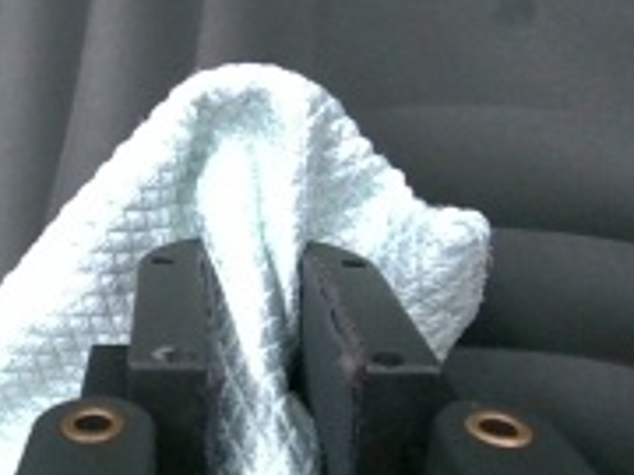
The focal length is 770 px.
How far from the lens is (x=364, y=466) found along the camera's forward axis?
0.263ft

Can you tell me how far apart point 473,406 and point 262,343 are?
0.028 metres

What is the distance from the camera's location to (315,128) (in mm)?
121

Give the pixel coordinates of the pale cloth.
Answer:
(223, 230)

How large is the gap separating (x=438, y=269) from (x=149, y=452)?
3.19 inches

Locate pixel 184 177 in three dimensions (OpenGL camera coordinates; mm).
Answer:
(-22, 10, -125)

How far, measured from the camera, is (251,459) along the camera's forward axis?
0.088 meters

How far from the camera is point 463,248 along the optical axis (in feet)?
0.456

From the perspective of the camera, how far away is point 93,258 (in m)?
0.118

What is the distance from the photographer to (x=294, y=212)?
0.385ft

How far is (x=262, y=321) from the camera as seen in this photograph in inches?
3.86

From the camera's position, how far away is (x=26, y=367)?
0.382 feet

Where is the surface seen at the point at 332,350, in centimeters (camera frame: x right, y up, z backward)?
(0.1, -1.3, -8.7)

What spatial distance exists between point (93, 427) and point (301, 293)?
0.145 ft

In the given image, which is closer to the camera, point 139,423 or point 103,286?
point 139,423

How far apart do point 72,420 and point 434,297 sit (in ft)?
0.269

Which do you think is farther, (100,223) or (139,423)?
(100,223)
